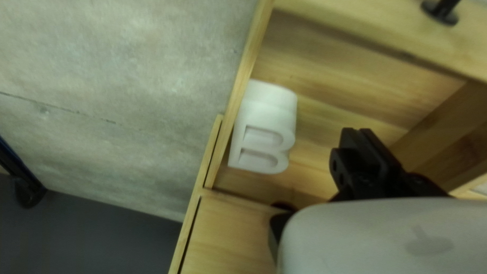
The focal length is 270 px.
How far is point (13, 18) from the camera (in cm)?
21.4
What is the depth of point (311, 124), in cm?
23.4
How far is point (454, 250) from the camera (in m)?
0.065
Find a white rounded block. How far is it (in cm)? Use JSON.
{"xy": [264, 127], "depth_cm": 18.9}
